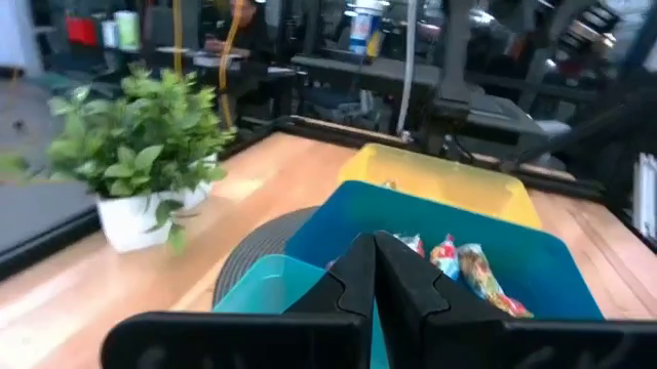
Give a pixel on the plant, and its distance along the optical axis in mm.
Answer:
(134, 145), 314 mm

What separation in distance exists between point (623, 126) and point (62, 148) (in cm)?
85.8

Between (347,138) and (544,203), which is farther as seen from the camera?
(347,138)

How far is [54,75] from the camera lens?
14.900 feet

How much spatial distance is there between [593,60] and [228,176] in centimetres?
53.1

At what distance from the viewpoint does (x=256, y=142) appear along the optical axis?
0.719m

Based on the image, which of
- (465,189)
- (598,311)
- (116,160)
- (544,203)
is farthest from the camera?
(544,203)

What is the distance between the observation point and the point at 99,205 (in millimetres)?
311

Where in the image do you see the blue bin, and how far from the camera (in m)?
[467, 269], 0.362 m

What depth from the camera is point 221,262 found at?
346 millimetres

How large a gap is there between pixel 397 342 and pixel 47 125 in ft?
13.369

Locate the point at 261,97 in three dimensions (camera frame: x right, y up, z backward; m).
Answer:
(-0.475, 0.610, -2.244)

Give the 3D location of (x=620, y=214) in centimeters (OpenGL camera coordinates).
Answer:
(56.0, -5.2, -63.6)

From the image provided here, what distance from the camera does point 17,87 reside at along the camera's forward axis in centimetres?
398.0

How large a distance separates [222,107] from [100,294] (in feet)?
6.425

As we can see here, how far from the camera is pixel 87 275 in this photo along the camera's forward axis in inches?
11.90

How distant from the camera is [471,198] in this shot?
1.871ft

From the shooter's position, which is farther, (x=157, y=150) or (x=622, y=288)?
(x=622, y=288)

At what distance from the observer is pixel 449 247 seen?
373 mm
